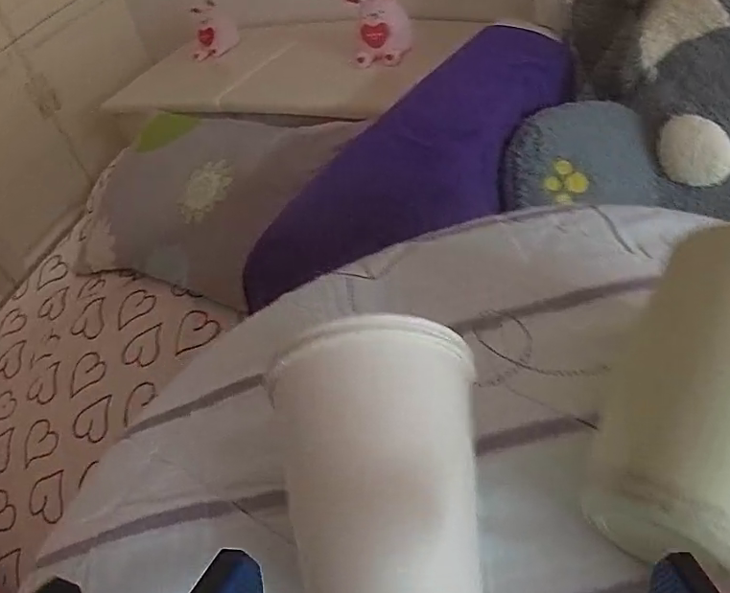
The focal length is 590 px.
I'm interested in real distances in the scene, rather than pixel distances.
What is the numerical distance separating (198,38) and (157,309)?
758 mm

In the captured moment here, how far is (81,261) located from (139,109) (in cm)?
38.5

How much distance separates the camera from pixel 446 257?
29.4cm

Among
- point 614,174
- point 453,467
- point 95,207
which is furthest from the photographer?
point 95,207

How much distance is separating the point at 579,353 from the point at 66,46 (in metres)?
1.830

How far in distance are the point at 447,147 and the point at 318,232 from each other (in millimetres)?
184

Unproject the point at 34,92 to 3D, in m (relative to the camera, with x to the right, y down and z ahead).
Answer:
(-0.987, -0.642, 1.493)

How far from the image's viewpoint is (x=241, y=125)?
3.527 ft

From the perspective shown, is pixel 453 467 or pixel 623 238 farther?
pixel 623 238

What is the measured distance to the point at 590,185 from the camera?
0.671m

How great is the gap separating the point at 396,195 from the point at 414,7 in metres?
0.779

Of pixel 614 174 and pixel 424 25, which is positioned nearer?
pixel 614 174

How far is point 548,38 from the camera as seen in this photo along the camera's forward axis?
78.9 cm

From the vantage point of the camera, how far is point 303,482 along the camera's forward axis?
172mm

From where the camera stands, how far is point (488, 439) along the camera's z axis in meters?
0.220

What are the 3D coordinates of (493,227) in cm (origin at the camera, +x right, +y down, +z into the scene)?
(6.5, -3.7, 30.2)

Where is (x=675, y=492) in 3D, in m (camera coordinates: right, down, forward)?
(0.082, 0.050, 0.135)

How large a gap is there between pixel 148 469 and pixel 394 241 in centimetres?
37.1

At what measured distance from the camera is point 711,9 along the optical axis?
0.583 meters

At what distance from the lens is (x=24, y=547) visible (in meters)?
0.752

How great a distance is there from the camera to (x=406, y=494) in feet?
0.514

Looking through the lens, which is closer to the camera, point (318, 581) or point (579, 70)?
point (318, 581)

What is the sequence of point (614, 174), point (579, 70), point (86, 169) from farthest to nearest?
point (86, 169), point (579, 70), point (614, 174)
